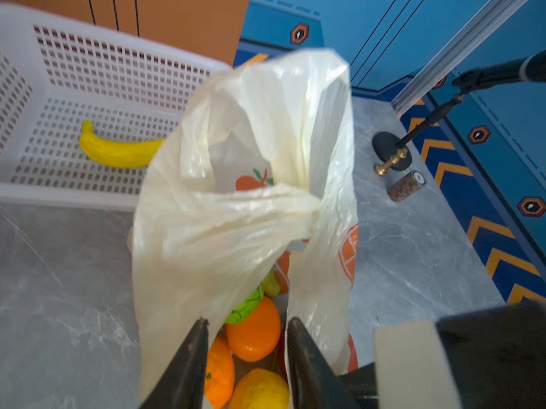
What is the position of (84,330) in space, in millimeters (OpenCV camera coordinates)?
(-223, 140, 251)

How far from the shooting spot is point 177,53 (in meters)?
0.35

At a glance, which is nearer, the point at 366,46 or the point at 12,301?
the point at 12,301

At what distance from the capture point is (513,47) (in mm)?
603

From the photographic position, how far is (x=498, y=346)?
7.1 cm

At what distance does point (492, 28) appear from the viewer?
621mm

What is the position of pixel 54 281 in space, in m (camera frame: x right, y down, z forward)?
(-0.269, 0.089, 0.256)

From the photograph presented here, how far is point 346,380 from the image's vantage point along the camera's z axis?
0.518ft

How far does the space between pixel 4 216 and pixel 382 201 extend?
0.67 meters

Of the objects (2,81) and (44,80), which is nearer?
(2,81)

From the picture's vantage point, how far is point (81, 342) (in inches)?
9.65

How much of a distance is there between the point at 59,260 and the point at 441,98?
3.207 ft

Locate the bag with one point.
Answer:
(213,230)

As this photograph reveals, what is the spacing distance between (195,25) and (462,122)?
0.74 metres

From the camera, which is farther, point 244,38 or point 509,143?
point 509,143

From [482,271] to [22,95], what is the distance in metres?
0.96

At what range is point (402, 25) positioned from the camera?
23.10 inches

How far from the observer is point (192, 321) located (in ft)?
0.42
